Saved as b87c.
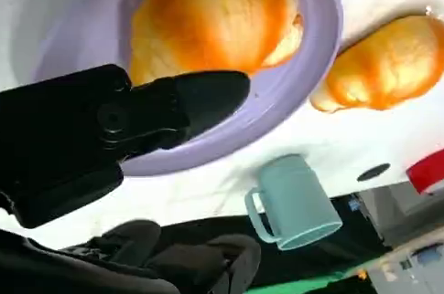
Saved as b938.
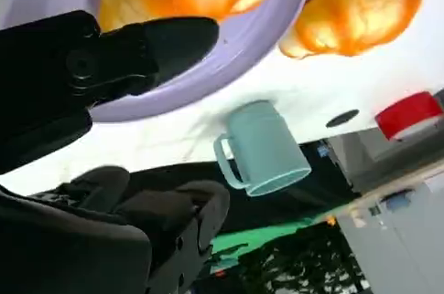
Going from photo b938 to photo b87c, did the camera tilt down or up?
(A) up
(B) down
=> A
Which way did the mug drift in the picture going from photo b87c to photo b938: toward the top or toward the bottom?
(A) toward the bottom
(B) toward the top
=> B
